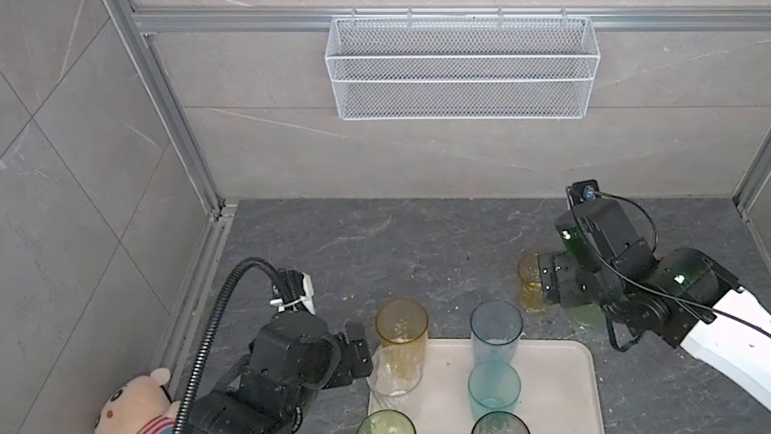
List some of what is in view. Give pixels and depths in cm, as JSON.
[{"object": "teal plastic cup", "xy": [487, 392], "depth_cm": 91.6}, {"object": "tall amber plastic cup", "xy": [401, 343], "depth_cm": 85.2}, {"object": "white wire mesh basket", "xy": [376, 72], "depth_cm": 90.6}]
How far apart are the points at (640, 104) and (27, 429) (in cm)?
111.1
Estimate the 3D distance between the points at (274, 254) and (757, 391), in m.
0.924
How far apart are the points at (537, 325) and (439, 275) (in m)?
0.221
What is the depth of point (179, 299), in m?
1.133
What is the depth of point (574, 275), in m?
0.674
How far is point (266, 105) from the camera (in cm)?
108.9
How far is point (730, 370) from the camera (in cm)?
48.8
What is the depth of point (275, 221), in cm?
120.6
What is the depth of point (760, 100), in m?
1.087
